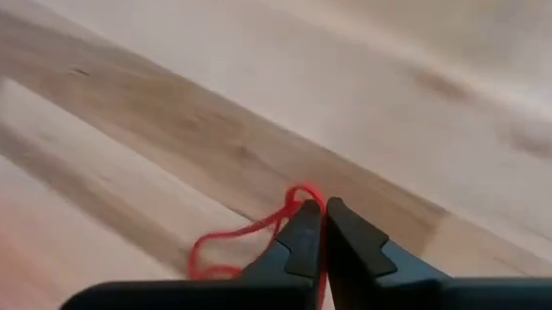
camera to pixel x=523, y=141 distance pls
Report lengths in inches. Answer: Around 4.2in.
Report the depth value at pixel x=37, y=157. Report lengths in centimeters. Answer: I'd say 18.2cm.
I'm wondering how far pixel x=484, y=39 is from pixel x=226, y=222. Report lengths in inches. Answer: About 5.0in apart.
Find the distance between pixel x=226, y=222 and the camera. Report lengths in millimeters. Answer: Close to 147mm.
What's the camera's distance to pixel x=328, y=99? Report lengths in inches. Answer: About 5.1in from the camera.
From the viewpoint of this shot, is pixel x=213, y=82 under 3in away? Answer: no
